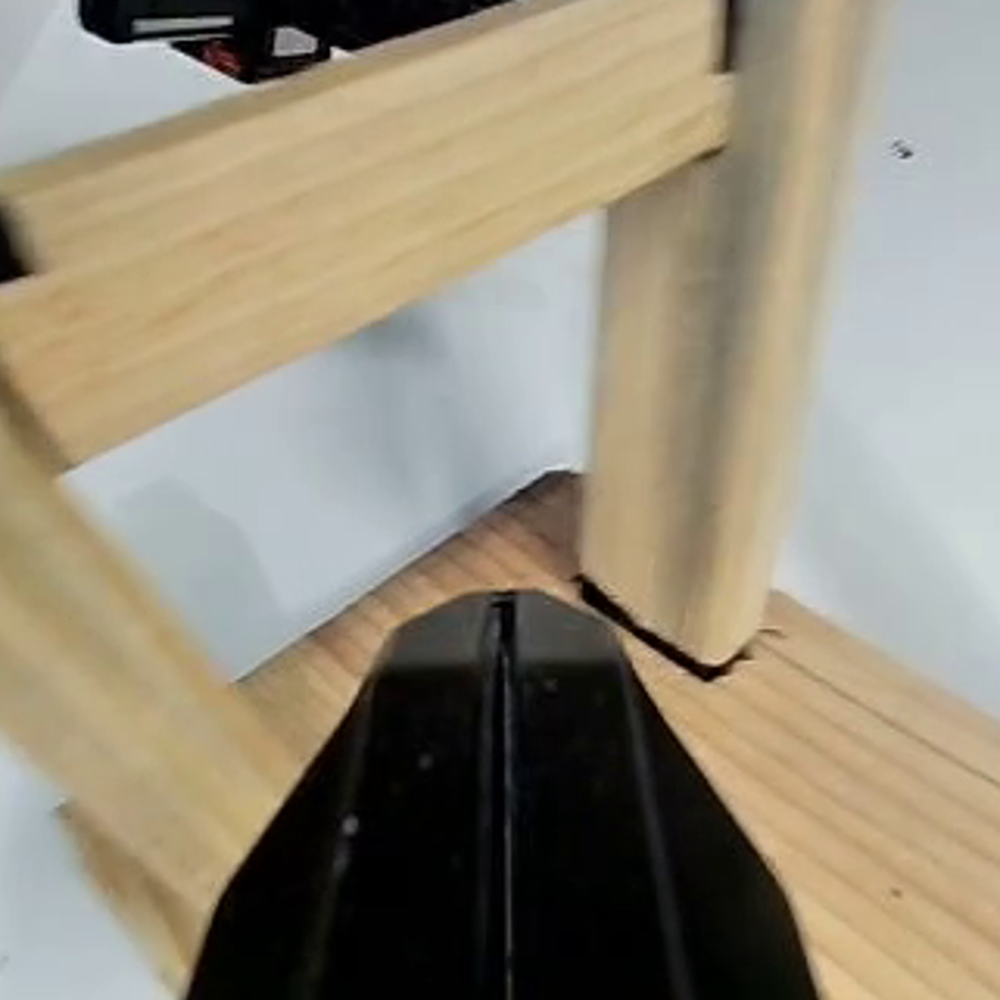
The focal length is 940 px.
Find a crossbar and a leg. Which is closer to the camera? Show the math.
Crossbar: at (344, 185), depth ≈ 10.6 cm
Leg: at (742, 232), depth ≈ 14.2 cm
Comparison: 10.6 < 14.2
Closer to the camera: crossbar
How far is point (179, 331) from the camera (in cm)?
10.2
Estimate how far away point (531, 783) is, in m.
0.070
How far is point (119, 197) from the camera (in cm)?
9.2
